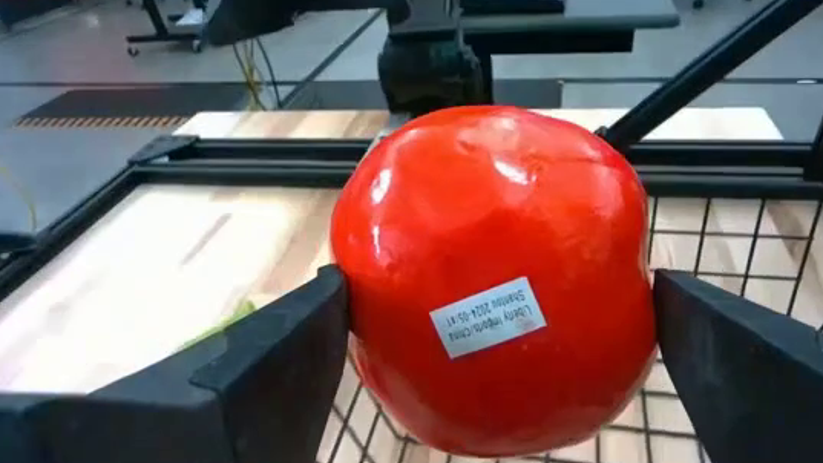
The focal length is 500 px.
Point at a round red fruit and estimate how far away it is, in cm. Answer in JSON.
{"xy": [492, 275], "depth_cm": 9.1}
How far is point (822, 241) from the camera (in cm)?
39.6
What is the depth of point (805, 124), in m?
2.154
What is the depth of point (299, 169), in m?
0.540
